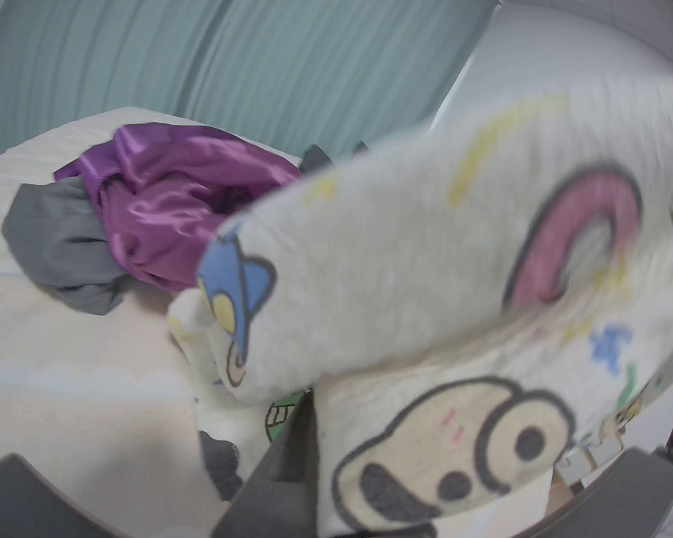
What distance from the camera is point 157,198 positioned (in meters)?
0.10

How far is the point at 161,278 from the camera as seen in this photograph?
0.10m

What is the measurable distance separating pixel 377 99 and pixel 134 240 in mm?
1728

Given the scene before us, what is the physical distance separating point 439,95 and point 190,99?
1.79 m

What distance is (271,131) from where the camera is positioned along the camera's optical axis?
1.21 metres

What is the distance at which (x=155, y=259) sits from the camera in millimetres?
96

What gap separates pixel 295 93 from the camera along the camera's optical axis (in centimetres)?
110.8

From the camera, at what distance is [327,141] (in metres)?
1.40

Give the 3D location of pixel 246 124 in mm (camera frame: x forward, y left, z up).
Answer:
(1115, 514, 854)

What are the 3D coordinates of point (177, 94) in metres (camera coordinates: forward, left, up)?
(0.824, 0.816, 0.939)

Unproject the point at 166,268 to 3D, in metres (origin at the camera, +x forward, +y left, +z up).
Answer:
(0.098, 0.089, 0.001)

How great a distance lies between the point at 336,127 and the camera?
4.435ft

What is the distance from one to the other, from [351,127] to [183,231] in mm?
1615

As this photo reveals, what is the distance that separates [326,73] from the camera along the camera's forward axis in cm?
109.9

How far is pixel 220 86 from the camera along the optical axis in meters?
0.91
